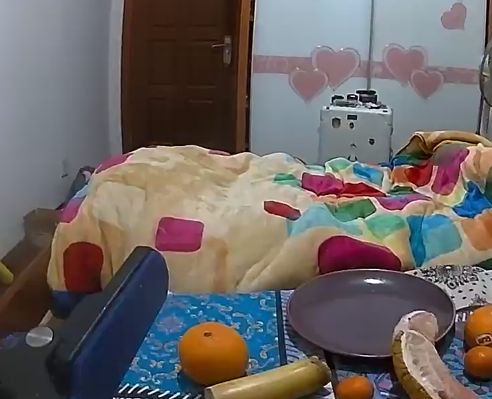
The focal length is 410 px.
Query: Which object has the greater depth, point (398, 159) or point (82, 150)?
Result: Point (82, 150)
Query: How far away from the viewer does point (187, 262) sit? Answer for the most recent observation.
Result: 2.4 feet
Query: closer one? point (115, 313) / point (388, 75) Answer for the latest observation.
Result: Point (115, 313)
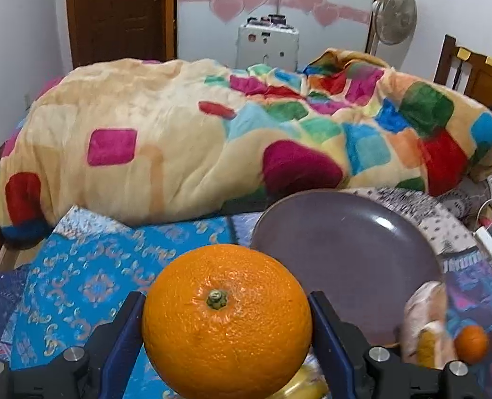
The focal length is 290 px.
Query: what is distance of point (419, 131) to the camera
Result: 2.1 feet
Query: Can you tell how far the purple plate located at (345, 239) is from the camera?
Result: 0.9 feet
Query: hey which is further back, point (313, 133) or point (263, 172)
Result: Point (313, 133)
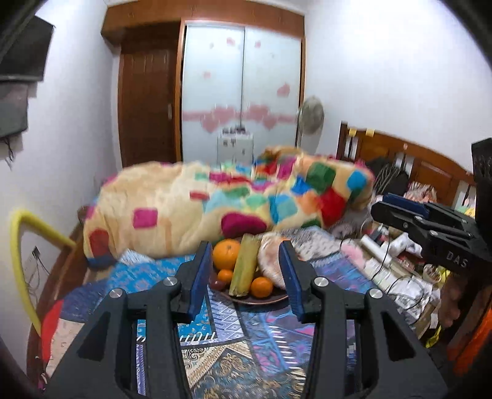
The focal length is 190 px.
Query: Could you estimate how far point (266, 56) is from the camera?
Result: 5.8 feet
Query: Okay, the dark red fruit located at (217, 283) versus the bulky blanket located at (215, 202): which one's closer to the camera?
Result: The dark red fruit
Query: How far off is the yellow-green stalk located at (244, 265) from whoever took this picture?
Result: 1.0 feet
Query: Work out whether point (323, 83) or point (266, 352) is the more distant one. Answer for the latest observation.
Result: Point (323, 83)
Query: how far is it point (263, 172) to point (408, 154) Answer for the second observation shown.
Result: 1.2 feet
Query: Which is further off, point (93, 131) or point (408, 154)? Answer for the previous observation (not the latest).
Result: Point (408, 154)
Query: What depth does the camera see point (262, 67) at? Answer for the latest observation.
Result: 6.0 feet
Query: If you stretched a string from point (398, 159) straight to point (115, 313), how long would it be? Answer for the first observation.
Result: 4.7 feet
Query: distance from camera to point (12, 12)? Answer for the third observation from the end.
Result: 4.7 feet
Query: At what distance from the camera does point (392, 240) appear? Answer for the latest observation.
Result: 2.3 feet
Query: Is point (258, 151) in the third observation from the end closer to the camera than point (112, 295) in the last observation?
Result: No
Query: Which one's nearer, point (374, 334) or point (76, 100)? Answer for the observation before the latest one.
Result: Point (374, 334)
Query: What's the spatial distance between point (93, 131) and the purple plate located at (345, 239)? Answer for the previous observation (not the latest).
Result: 1.5 feet
